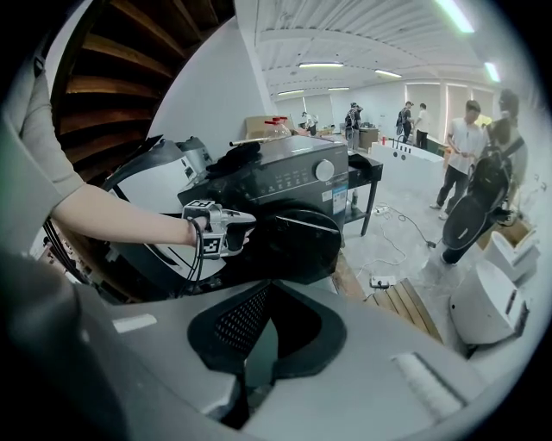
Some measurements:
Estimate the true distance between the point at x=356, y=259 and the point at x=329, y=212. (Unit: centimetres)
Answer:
around 98.6 centimeters
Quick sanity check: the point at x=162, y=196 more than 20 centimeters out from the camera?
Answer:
yes
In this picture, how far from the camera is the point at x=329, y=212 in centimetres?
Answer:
around 47.2 centimeters
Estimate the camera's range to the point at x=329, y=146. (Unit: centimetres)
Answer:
around 34.9 centimeters
